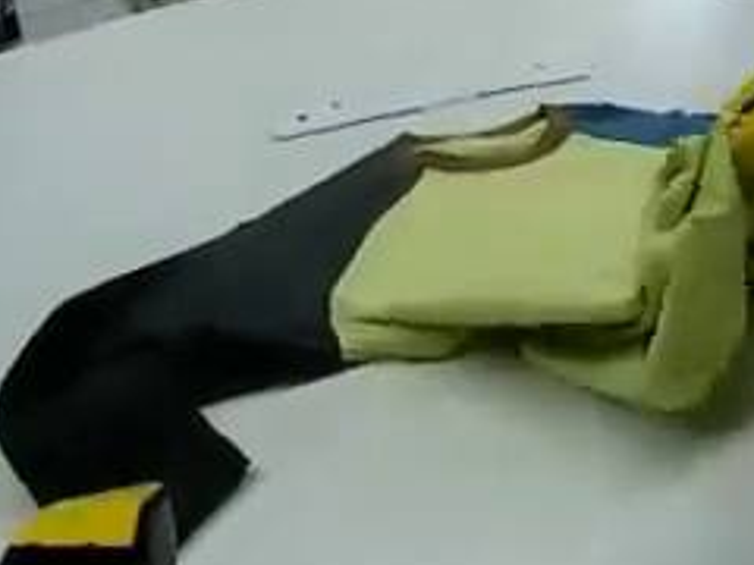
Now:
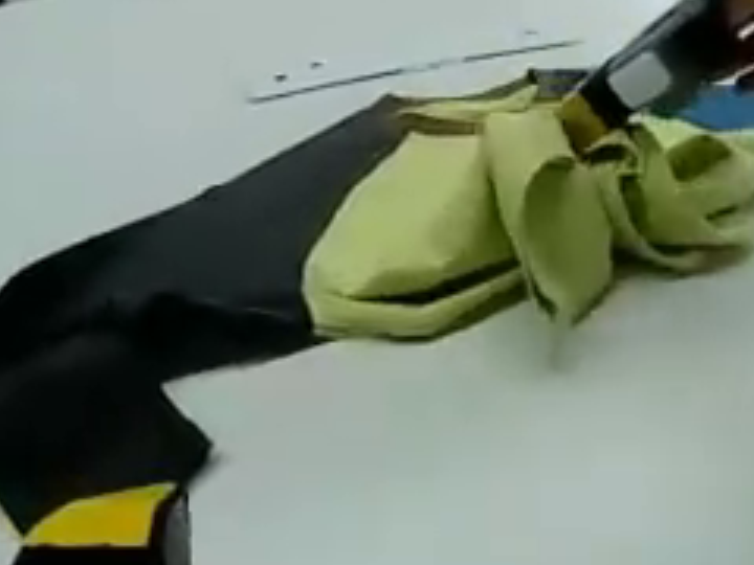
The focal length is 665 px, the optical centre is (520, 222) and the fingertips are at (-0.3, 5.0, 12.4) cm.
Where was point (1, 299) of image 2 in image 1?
[45, 330]
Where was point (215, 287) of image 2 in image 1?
[247, 317]
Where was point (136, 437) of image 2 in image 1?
[176, 456]
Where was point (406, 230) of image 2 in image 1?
[428, 261]
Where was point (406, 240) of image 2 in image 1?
[428, 270]
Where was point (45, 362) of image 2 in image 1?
[89, 388]
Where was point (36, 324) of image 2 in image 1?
[79, 353]
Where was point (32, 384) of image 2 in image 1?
[78, 409]
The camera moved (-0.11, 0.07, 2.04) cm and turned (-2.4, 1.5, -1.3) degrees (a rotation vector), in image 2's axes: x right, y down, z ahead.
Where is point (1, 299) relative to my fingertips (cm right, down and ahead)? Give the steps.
In image 1: (45, 330)
Lens distortion: too large to triangulate
Depth by eye ≈ 23.6 cm
Right of the camera ≈ -24.0 cm
Down from the camera ≈ 3.6 cm
Offset = (right, down, depth) − fingertips = (-24.0, 3.6, 23.6) − (-0.3, 5.0, 12.4) = (-23.7, -1.4, 11.2) cm
Would the fingertips close on that exact spot? no
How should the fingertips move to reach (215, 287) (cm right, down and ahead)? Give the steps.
In image 1: (247, 317)
Lens distortion: too large to triangulate
Depth by eye ≈ 29.2 cm
Right of the camera ≈ -14.5 cm
Down from the camera ≈ 3.1 cm
Offset = (right, down, depth) − fingertips = (-14.5, 3.1, 29.2) − (-0.3, 5.0, 12.4) = (-14.2, -1.9, 16.8) cm
Would the fingertips close on that exact spot? no
